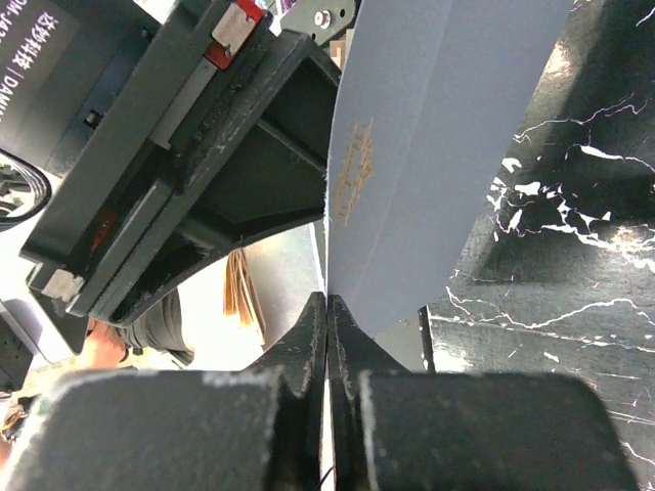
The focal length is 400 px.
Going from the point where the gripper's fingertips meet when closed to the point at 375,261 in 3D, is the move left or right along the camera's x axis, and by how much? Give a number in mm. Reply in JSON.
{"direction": "right", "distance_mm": 20}

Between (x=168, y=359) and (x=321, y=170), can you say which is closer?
(x=321, y=170)

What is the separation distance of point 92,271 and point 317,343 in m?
0.07

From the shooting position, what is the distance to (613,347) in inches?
8.14

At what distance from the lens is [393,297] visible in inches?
7.97

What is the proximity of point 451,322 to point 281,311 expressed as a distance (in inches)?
9.63

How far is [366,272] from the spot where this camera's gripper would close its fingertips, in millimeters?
29

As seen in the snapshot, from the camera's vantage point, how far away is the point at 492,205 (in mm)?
247

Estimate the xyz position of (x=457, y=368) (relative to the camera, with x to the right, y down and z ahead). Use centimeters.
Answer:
(9.2, 8.7, 29.2)

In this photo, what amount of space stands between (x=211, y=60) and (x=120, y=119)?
0.03 metres

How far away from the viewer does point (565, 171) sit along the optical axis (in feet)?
0.69

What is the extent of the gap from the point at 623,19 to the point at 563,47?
26mm

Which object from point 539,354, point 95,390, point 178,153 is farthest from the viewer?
point 539,354

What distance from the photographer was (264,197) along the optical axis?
5.21 inches

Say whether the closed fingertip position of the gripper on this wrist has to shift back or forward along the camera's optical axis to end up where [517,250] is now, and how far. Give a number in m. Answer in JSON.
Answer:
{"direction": "forward", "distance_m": 0.091}

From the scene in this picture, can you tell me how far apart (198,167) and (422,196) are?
0.10m

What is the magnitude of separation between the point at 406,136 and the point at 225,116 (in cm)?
6.9

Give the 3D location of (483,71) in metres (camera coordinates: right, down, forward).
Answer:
(0.062, -0.073, 0.162)

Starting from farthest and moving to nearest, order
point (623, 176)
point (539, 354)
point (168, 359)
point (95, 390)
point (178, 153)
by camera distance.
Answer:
point (168, 359) > point (539, 354) > point (623, 176) > point (178, 153) > point (95, 390)

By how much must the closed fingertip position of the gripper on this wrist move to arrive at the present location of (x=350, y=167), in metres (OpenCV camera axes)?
(0.008, -0.047, -0.016)

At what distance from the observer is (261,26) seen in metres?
0.11

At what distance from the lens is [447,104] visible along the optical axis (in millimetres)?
157

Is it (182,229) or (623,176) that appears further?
(623,176)

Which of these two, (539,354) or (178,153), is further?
(539,354)

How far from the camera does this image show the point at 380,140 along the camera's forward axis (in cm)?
13.9

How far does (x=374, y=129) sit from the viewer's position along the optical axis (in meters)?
0.13

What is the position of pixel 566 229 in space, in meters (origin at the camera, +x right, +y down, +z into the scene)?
(0.127, -0.011, 0.215)
